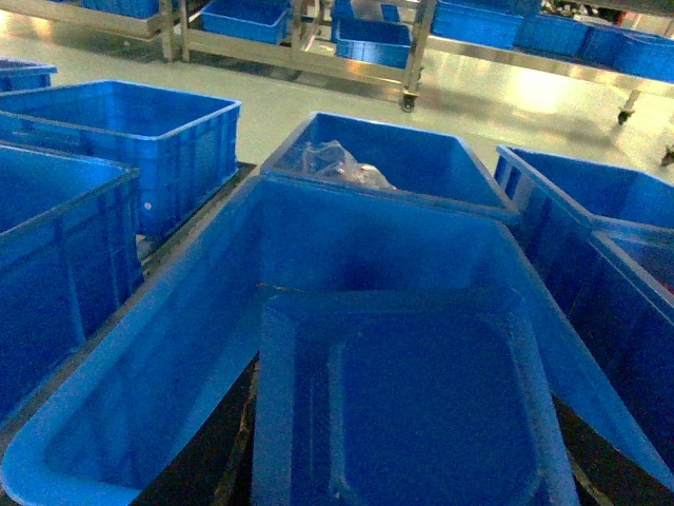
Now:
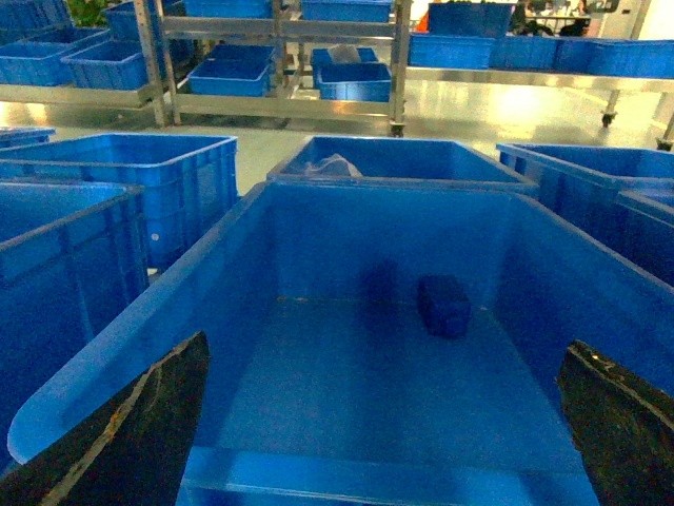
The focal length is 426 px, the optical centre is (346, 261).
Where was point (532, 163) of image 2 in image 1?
[525, 178]
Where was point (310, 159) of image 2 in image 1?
[310, 139]
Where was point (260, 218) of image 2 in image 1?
[248, 217]
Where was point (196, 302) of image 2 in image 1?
[174, 317]
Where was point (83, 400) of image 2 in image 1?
[64, 431]
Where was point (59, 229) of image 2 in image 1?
[54, 219]
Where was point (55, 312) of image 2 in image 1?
[45, 294]
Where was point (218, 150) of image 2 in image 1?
[220, 117]
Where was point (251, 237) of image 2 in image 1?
[236, 238]
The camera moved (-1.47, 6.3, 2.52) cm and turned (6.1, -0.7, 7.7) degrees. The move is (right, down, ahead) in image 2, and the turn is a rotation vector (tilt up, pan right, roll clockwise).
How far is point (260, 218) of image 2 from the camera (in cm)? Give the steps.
In image 1: (248, 217)
Lens distortion: small
Corrected for the turn = (248, 217) rotated by (-6.1, 0.7, -7.7) degrees = (252, 276)
Shift in y = 276 − 218 = 58 px
Pixels from centre = 276 − 261 = 15 px
Depth = (focal length × move down − pixels from centre × move ahead) / shift = (426 × 6.3 − 15 × 2.52) / 58 = (2683.8 − 37.8) / 58 = 2646 / 58 = 45.6 cm
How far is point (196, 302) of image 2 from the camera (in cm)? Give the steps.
In image 1: (174, 317)
Lens distortion: small
Corrected for the turn = (174, 317) rotated by (-6.1, 0.7, -7.7) degrees = (188, 386)
Shift in y = 386 − 302 = 84 px
Pixels from centre = 386 − 261 = 125 px
Depth = (focal length × move down − pixels from centre × move ahead) / shift = (426 × 6.3 − 125 × 2.52) / 84 = (2683.8 − 315) / 84 = 2368.8 / 84 = 28.2 cm
